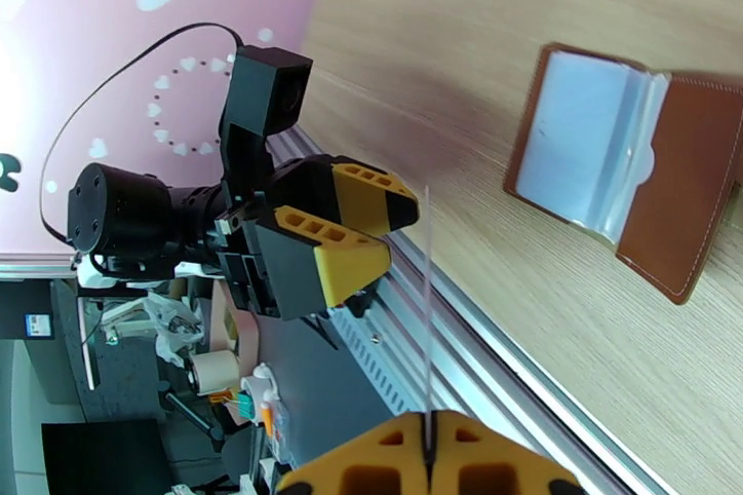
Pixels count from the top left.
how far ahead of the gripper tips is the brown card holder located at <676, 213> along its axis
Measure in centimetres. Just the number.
10
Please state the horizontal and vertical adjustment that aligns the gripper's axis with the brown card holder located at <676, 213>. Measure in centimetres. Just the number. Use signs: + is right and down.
12, 0
